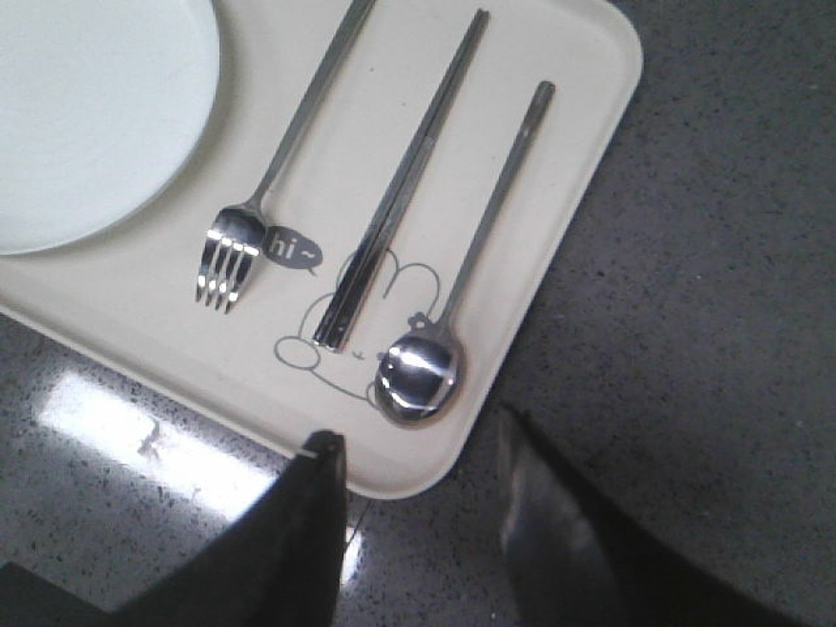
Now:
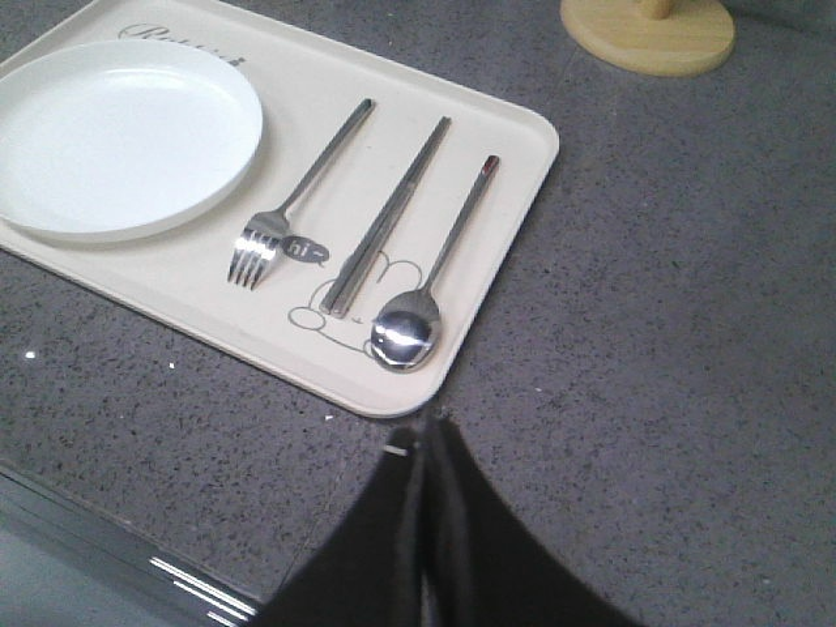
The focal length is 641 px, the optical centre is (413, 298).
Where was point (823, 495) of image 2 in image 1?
out of view
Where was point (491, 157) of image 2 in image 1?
[543, 85]
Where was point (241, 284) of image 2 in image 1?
[212, 306]
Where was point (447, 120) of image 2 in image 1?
[484, 17]
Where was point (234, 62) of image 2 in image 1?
out of view
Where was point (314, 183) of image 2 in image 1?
[298, 136]
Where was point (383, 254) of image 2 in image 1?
[391, 253]
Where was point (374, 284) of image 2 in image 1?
[379, 299]
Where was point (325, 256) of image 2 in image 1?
[317, 258]
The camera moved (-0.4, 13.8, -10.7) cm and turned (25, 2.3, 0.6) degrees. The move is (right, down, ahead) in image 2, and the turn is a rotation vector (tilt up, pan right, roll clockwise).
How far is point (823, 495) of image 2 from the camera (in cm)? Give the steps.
In image 1: out of view, so can't triangulate
Depth ~ 32.6 cm
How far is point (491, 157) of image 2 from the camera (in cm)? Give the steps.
In image 1: (543, 85)
Lens distortion: small
With the camera's turn undone = (543, 85) rotated by (-25, -2.3, -0.6) degrees = (510, 372)
Shift in y = 372 - 157 = 215 px
Pixels from centre = 372 - 298 = 74 px
Depth = (focal length * move down - pixels from centre * move ahead) / shift = (641 * 13.8 - 74 * (-10.7)) / 215 = (8845.8 - (-791.8)) / 215 = 9637.6 / 215 = 44.8 cm
